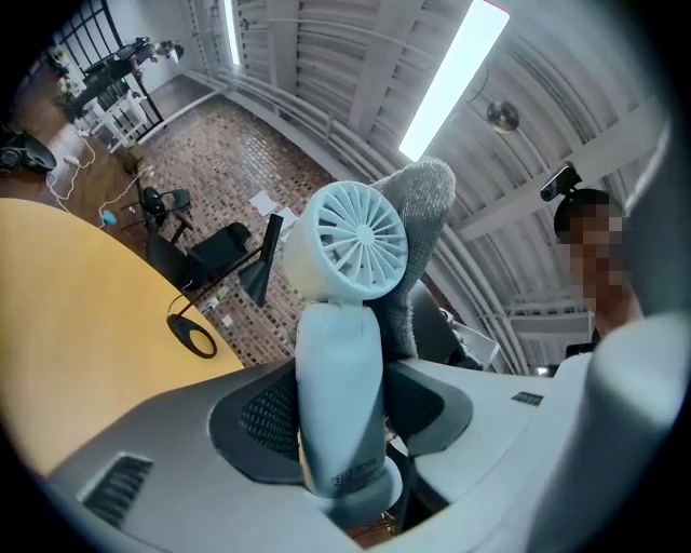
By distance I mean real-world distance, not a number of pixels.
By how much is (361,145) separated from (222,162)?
1849 mm

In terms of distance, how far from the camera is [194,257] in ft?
3.07

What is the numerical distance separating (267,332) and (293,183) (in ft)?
5.60

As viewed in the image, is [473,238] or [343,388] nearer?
[343,388]

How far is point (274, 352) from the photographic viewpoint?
1.44 m

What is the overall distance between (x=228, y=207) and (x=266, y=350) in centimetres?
163.1

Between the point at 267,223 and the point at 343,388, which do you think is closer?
the point at 343,388

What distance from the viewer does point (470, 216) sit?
148.1 centimetres

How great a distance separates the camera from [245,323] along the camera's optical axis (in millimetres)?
1441

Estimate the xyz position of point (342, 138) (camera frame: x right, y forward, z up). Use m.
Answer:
(0.027, 1.609, 1.553)

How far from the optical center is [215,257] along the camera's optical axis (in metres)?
1.30

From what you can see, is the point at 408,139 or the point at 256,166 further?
the point at 256,166

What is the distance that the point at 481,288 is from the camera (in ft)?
5.48

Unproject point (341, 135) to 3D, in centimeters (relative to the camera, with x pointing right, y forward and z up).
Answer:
(1.4, 157.1, 156.9)

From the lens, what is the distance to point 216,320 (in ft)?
4.54

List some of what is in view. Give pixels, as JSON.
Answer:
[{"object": "fan", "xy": [355, 243]}]

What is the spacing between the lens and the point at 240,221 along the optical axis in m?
1.61

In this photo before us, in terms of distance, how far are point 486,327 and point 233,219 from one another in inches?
142.73
